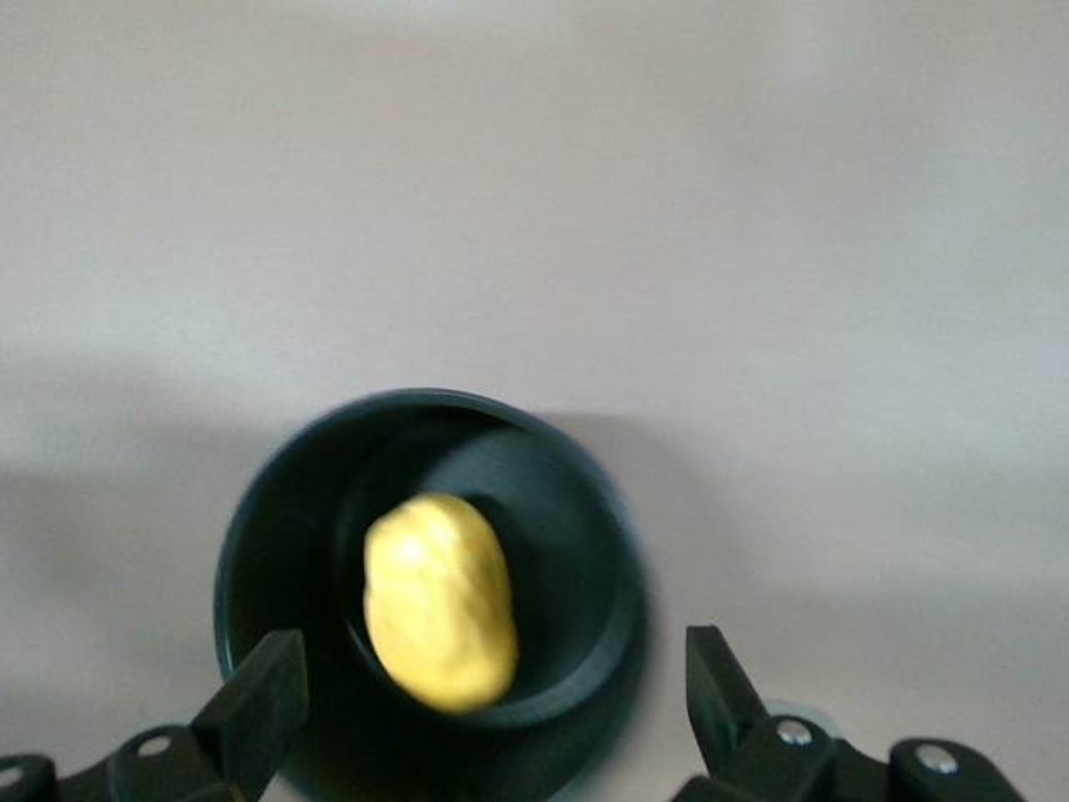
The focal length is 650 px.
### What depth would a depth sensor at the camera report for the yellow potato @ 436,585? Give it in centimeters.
27 cm, roughly.

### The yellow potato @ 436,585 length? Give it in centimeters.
9 cm.

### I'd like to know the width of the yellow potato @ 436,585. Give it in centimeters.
About 6 cm, judging by the image.

